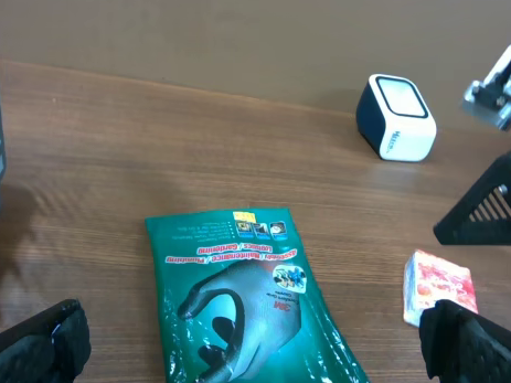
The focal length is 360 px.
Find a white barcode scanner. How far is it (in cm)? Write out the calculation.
Pixel: (393, 115)
Endpoints: (357, 114), (434, 122)
Size in the image = √((434 − 357)² + (122 − 114)²) = 77 px
Real size ≈ 11.4 cm
Depth = focal length × real size ÷ size in the image = 360 × 11.4 ÷ 77 = 53.3 cm
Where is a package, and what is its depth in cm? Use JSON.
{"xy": [251, 336], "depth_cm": 24.6}
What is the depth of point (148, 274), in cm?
29.0
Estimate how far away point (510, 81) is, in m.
0.268
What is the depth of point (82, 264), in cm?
28.5
